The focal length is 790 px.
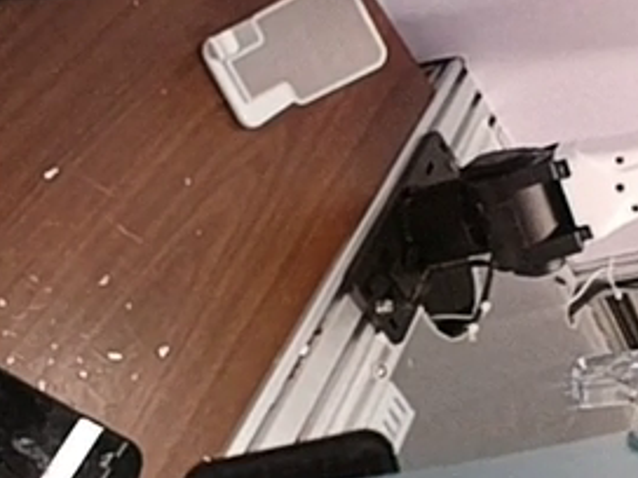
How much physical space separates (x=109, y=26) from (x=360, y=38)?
153 mm

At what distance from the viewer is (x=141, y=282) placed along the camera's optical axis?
433 millimetres

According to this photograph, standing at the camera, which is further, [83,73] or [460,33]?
[460,33]

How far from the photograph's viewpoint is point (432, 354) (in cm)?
62.1

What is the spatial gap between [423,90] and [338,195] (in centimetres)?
17.6

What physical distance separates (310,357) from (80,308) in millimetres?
175

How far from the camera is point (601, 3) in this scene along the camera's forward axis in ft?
2.174

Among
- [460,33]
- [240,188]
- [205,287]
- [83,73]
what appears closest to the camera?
[83,73]

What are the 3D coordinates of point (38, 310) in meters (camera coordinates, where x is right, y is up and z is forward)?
(-0.142, -0.036, 0.382)

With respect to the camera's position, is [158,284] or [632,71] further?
[632,71]

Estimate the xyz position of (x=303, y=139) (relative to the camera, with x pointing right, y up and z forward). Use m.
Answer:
(-0.011, 0.071, 0.563)

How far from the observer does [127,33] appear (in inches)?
18.16

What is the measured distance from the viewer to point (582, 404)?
0.805m

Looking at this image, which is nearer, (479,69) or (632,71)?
(632,71)

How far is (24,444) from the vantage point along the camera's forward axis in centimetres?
35.1

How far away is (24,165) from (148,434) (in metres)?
0.160

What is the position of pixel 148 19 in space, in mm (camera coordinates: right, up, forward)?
(-106, 138, 477)

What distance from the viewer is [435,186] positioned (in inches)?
23.76

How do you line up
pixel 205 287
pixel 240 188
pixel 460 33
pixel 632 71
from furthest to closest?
1. pixel 460 33
2. pixel 632 71
3. pixel 240 188
4. pixel 205 287

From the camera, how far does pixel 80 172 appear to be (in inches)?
16.48

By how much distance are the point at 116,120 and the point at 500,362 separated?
16.56 inches

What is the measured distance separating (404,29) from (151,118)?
1.229 feet

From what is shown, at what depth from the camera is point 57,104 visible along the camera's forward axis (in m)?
0.414
